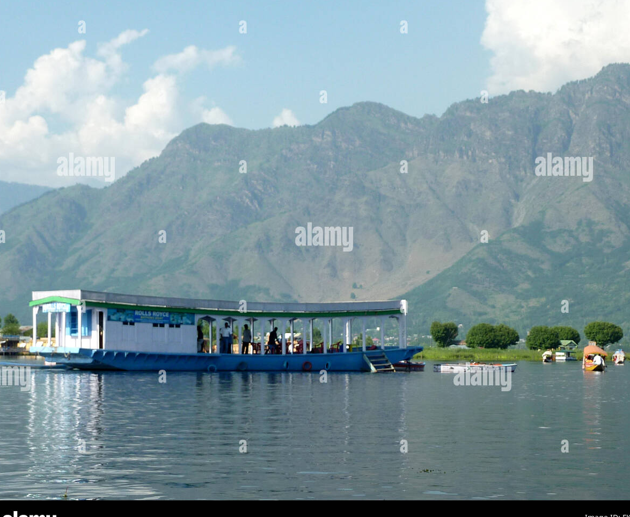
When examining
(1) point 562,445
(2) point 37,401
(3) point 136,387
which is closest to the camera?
(1) point 562,445

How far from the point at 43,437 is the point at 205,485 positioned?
45.7 feet

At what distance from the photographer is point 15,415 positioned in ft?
157

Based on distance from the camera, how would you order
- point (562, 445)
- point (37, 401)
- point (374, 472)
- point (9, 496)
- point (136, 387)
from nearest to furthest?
1. point (9, 496)
2. point (374, 472)
3. point (562, 445)
4. point (37, 401)
5. point (136, 387)

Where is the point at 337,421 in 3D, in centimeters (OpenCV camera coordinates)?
(116, 827, 4577)

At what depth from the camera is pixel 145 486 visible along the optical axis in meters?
25.9

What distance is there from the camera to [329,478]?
27841 mm

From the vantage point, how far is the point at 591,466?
3087 cm

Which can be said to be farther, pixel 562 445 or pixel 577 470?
pixel 562 445

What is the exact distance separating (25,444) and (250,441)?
885 centimetres

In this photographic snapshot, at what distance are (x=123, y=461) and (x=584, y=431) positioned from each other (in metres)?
23.4

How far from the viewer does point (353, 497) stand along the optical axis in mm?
24493

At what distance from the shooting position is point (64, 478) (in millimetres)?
27173

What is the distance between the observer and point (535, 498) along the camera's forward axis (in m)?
24.7

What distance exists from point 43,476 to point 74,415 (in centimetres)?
1922

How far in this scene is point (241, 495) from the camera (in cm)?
2485

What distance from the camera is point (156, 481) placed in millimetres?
26676

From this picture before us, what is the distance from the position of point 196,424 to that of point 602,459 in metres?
19.0

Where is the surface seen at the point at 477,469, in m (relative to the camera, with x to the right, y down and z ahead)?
(5.39, 6.99, 29.70)

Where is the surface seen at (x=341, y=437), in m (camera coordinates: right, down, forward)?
(1.12, 7.67, 38.64)

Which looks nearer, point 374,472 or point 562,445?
point 374,472

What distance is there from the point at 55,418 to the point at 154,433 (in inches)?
337

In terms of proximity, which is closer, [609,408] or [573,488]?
[573,488]
